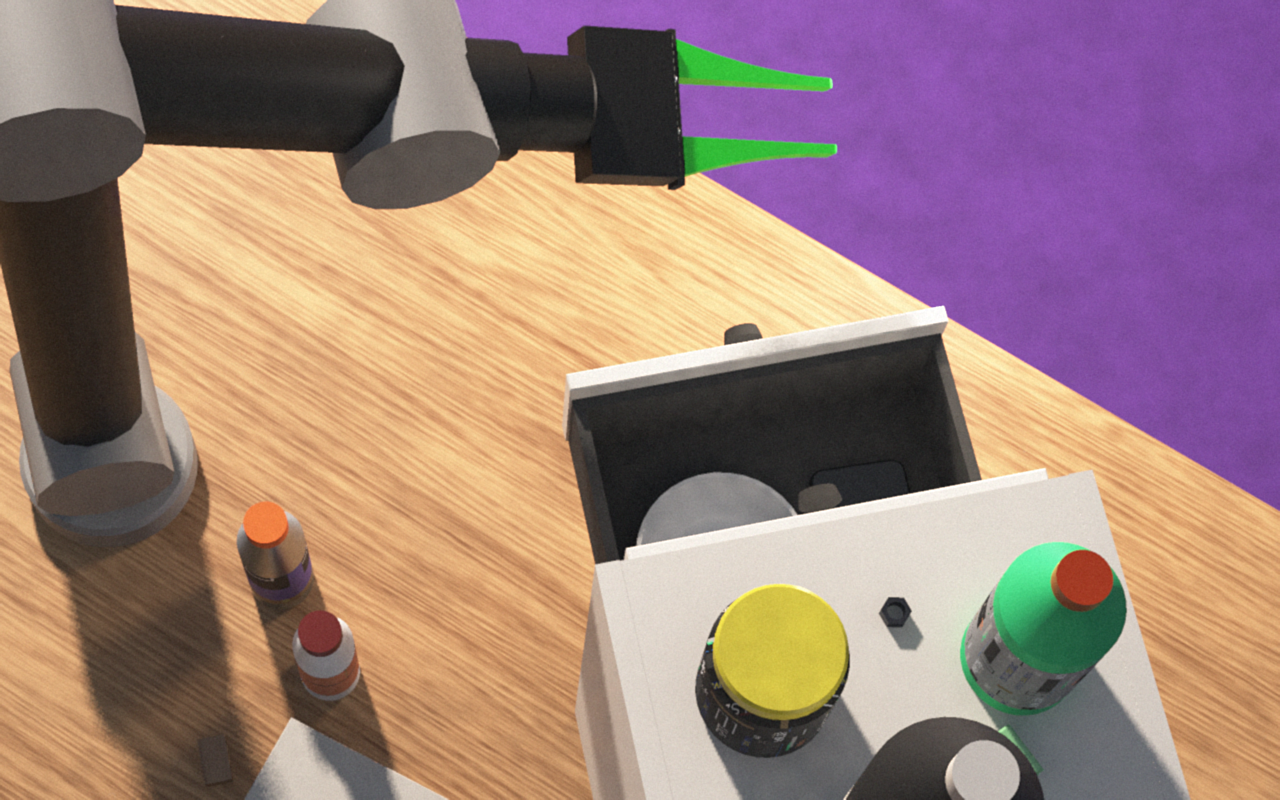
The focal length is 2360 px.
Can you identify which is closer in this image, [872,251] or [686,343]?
[686,343]

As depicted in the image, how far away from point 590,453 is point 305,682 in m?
0.295

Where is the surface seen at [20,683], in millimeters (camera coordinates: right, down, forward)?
(-450, 206, 1713)

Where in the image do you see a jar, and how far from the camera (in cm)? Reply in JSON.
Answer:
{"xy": [772, 670], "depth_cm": 126.5}

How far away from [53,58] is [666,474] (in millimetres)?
612

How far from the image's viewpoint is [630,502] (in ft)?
5.400

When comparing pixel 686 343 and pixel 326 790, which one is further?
pixel 686 343

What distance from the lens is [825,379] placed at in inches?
64.25

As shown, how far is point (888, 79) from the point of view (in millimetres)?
2742

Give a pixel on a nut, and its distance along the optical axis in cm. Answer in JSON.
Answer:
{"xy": [901, 605], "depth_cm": 138.1}

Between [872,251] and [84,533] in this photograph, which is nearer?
[84,533]

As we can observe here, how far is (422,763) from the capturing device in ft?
5.609

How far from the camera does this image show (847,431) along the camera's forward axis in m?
1.674

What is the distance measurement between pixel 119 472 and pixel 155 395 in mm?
72

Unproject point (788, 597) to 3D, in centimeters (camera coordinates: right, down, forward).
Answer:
(8.1, 10.7, 128.0)

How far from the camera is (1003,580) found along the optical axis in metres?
1.274

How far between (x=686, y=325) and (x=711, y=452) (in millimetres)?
205

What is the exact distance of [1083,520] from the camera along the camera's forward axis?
141.1cm

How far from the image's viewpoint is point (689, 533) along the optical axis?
1636 mm
